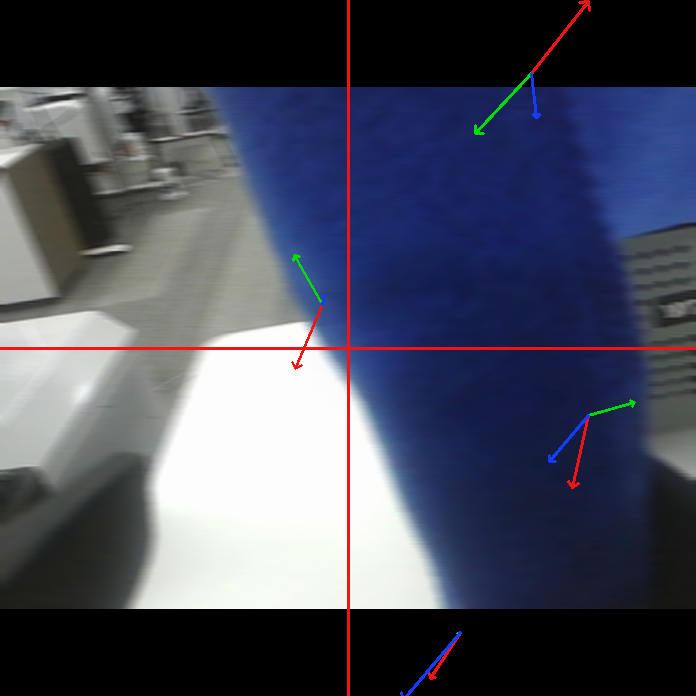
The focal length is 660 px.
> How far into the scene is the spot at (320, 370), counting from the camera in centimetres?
58.7
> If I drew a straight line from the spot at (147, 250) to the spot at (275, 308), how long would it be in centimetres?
97.3
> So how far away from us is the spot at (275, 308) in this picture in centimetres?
213.1
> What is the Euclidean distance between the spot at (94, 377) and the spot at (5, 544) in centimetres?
116.1
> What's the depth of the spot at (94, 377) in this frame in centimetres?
117.9
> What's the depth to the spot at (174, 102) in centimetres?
413.1
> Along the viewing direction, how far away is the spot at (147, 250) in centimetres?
283.1
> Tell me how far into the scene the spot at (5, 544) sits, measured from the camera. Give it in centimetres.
8.7
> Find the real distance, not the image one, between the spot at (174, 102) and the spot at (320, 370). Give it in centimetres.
400.5
